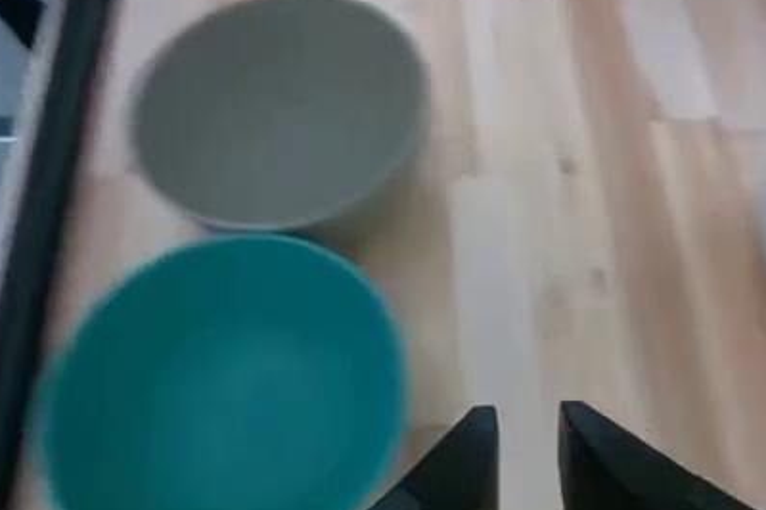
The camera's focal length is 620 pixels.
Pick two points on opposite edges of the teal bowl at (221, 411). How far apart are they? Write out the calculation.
Physical size: about 14.9 cm
Opposite edges: (43, 392), (405, 396)
Size in pixels = sqrt((405 - 43)^2 + (396 - 392)^2) = 362 px
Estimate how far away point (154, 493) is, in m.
0.274
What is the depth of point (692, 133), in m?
0.383
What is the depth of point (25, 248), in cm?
34.9
